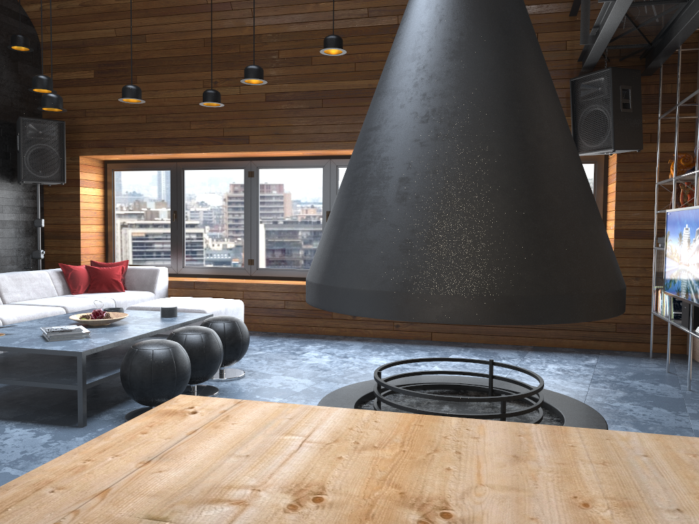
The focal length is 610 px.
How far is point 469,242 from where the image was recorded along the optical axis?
1.83 meters

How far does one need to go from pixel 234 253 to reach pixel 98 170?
6.58ft

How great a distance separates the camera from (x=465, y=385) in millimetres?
2704

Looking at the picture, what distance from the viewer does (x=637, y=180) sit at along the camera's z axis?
5643 mm

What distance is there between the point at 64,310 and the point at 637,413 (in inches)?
178

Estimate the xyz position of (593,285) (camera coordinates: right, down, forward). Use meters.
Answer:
(0.76, 0.08, 1.89)

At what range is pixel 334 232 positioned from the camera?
84.4 inches

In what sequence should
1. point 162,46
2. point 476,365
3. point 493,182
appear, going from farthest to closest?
point 162,46 > point 476,365 > point 493,182

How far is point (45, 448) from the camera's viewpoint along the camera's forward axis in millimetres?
3077

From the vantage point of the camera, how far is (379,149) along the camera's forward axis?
6.82 ft

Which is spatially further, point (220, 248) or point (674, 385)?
point (220, 248)

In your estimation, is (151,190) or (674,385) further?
(151,190)

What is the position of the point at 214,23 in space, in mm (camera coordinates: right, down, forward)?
(-1465, -2566, 6544)

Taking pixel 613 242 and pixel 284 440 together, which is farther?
pixel 613 242

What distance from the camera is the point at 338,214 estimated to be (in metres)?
2.17

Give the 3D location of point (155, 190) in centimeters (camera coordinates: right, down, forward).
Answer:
(-236, -86, 738)

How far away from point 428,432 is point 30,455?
2551 mm

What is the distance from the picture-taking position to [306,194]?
6918mm

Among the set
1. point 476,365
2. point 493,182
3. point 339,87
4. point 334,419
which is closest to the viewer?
point 334,419

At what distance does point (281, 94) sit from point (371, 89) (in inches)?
38.5

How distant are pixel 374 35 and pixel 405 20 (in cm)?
419

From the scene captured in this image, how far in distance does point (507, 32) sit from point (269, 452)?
1.63 metres

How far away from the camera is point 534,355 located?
5.51 metres
